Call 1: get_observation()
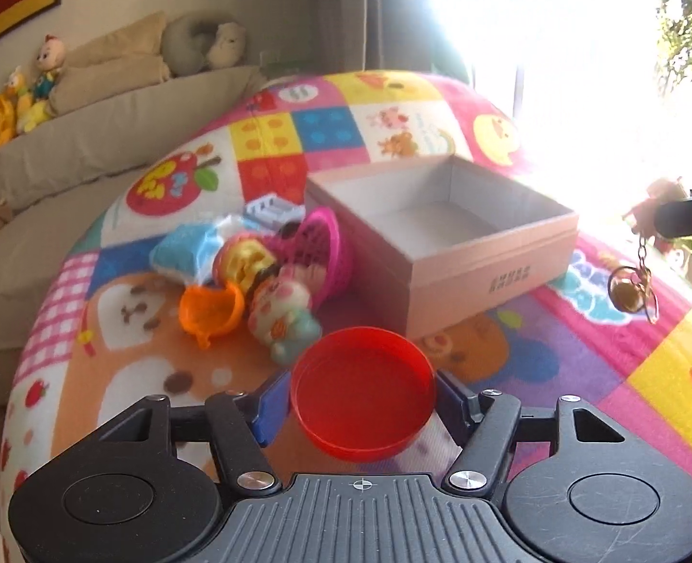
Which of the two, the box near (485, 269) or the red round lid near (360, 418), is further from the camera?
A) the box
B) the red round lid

A

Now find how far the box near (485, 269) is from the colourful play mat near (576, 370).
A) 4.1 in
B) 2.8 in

A

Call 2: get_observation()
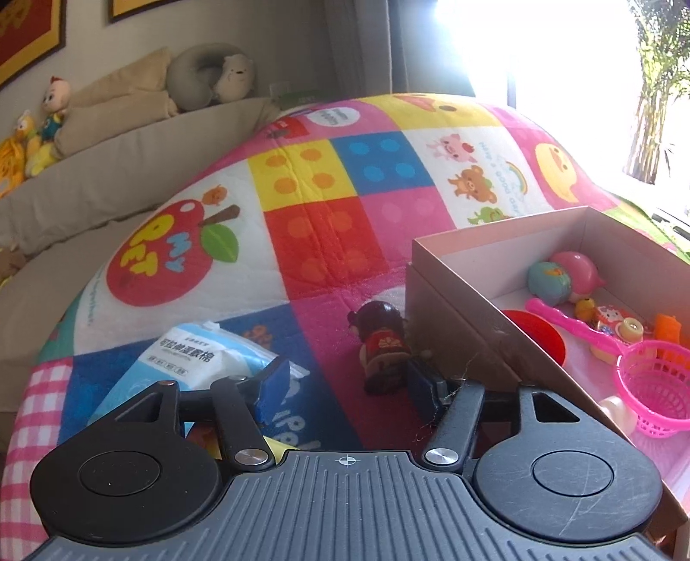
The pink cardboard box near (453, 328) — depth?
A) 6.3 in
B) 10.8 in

A

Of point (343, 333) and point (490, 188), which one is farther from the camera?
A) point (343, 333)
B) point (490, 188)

B

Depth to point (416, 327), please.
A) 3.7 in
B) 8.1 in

B

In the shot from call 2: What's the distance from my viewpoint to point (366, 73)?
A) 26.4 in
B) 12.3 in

A

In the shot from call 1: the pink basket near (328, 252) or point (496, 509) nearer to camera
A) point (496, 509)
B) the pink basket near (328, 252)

A

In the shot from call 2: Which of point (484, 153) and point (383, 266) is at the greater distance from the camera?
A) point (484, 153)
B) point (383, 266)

A

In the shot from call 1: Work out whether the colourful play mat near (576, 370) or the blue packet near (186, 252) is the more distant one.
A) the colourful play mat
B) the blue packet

B

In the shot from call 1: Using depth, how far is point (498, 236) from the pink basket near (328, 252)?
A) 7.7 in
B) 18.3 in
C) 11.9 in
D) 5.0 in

D

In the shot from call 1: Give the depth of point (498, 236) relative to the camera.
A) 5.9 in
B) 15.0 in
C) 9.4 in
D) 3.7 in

C

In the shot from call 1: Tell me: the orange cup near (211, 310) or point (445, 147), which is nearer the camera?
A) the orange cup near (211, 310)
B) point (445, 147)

A

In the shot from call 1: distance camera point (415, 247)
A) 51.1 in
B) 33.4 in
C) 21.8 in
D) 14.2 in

D

